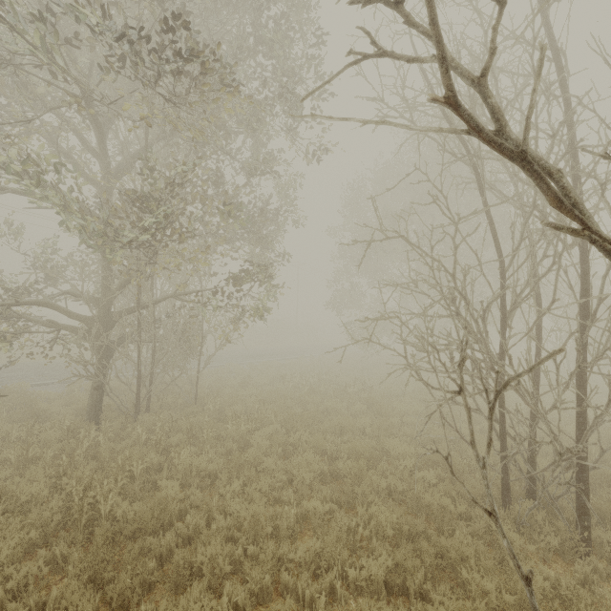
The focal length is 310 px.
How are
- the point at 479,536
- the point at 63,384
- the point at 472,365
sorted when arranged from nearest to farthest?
the point at 479,536, the point at 472,365, the point at 63,384

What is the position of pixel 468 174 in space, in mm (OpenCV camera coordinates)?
(10007, -8070, 18781)

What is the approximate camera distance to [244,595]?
12.3 feet

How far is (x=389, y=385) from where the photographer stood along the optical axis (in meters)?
14.9

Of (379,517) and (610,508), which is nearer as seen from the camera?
(379,517)

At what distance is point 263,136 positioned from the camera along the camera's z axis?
36.5 feet

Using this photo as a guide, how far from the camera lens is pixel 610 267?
4426mm

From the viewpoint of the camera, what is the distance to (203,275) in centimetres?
1146

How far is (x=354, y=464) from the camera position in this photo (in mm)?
6586

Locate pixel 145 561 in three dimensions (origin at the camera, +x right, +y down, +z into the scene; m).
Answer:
(-2.20, 3.52, 4.20)

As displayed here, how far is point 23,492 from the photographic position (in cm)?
510

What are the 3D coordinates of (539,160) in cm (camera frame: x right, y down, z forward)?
(130, -80, 170)

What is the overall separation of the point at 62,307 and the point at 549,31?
12.7 m

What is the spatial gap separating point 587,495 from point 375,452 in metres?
4.05

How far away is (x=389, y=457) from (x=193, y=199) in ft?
26.8

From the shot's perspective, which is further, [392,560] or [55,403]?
[55,403]

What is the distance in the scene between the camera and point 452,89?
1646 mm

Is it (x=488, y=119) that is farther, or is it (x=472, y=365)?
(x=488, y=119)

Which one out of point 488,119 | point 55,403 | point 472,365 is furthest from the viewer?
point 55,403

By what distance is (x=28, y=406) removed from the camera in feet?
32.8

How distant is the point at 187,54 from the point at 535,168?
462 cm

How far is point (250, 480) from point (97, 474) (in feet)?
8.94

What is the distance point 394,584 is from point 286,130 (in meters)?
10.8
